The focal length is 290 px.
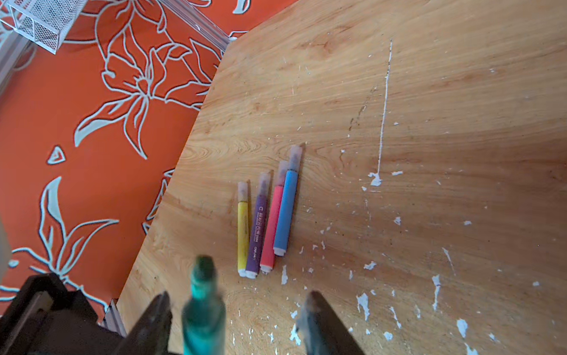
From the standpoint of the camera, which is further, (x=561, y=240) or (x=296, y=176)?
(x=296, y=176)

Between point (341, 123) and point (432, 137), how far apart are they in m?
0.109

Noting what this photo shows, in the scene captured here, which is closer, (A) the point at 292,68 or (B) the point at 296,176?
(B) the point at 296,176

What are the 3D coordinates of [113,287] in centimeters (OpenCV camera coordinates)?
(-42.5, 25.5, 68.2)

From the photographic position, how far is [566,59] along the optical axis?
236 millimetres

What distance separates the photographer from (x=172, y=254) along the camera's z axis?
548 mm

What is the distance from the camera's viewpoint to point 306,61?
476 millimetres

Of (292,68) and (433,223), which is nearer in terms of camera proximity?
(433,223)

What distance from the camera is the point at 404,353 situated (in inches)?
9.45

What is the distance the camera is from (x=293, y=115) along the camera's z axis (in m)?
0.444

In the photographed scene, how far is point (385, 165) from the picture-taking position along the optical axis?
0.306 m

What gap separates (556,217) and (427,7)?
0.799ft

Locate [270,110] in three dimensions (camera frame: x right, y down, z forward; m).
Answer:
(-0.025, -0.111, 0.495)

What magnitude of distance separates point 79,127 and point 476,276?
0.739 meters

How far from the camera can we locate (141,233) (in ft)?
2.356

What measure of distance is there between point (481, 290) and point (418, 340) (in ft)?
0.178

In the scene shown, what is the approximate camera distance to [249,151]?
496mm
